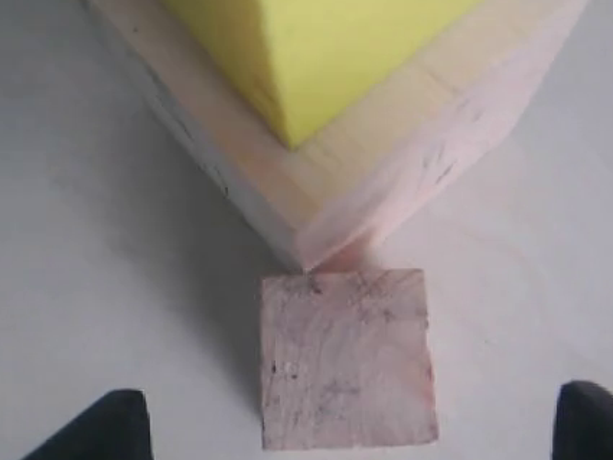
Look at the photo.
In which vertical direction within the image would the gripper move toward the yellow cube at column 306, row 9?

Up

What depth direction, closer to the camera or farther from it, takes the brown cube at column 348, row 369 to the yellow cube at column 306, row 9?

Closer

On screen, must the brown cube at column 348, row 369 move down or up to reach the yellow cube at column 306, row 9?

Up

